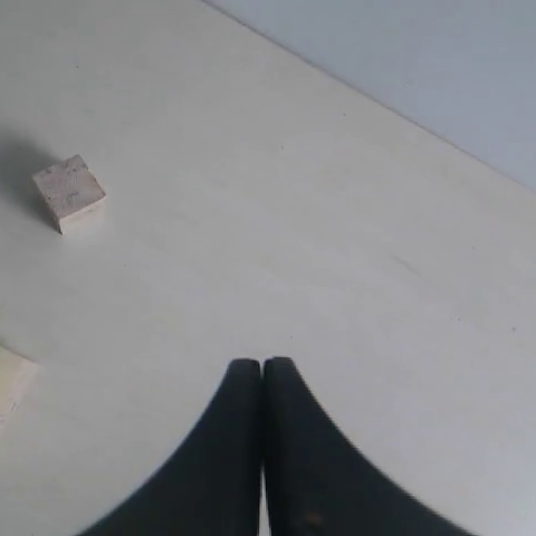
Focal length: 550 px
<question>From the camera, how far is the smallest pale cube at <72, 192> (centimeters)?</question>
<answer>39.7cm</answer>
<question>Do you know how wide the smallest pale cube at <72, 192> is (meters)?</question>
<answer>0.038m</answer>
